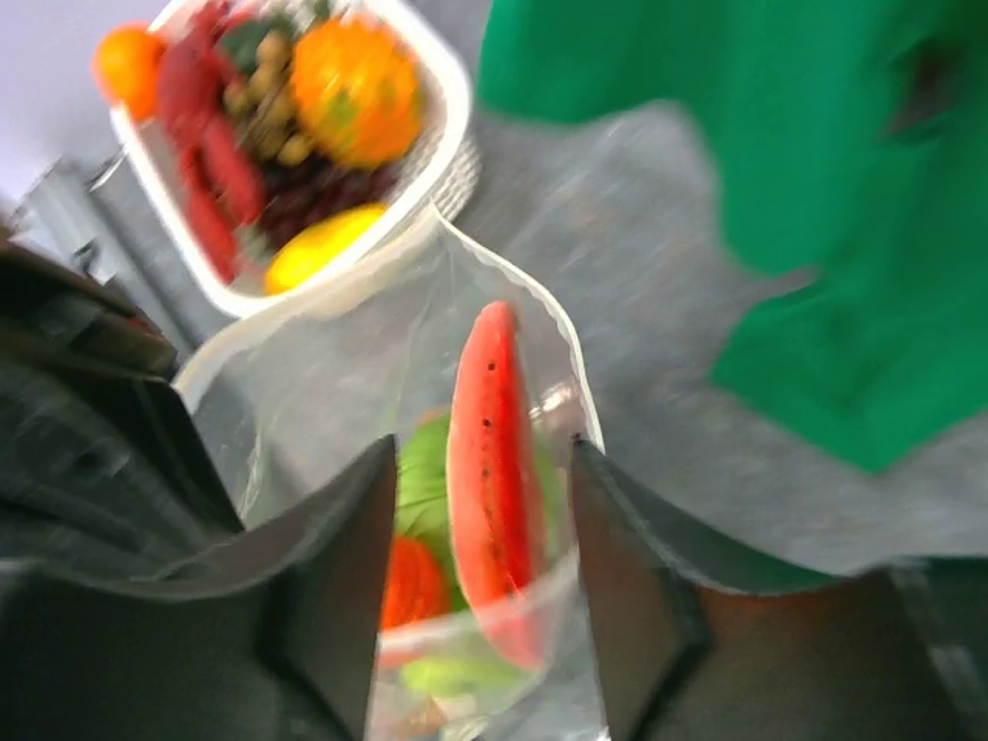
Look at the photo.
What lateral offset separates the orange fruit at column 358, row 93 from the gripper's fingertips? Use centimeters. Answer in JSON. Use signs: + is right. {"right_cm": -9.0}
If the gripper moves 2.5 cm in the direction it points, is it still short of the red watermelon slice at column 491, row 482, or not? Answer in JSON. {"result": true}
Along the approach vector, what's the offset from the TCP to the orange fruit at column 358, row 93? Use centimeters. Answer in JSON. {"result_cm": 34.9}
